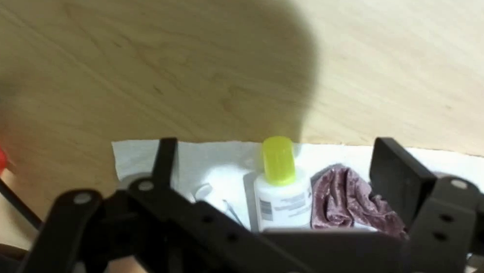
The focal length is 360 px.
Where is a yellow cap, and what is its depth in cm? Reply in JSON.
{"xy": [278, 155], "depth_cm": 24.7}
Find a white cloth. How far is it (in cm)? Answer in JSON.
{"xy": [221, 164], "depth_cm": 27.7}
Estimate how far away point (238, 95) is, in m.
0.254
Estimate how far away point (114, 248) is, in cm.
11.4
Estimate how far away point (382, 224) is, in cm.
25.4
